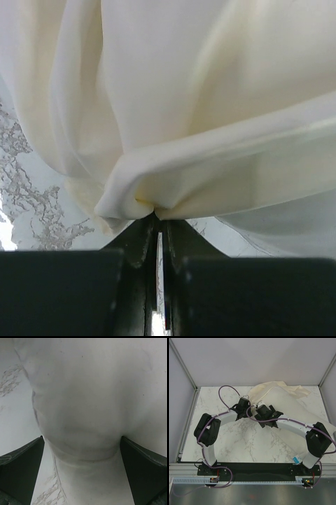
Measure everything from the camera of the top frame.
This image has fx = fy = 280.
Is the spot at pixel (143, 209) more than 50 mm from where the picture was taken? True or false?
true
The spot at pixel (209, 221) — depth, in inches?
8.2 in.
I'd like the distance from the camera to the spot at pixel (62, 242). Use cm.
Roughly 16.9 cm.
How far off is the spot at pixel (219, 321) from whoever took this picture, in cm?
I'd estimate 2.9 cm.
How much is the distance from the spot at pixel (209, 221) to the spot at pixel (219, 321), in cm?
18.1 cm or so.
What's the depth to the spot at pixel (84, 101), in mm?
It's roughly 125 mm from the lens.
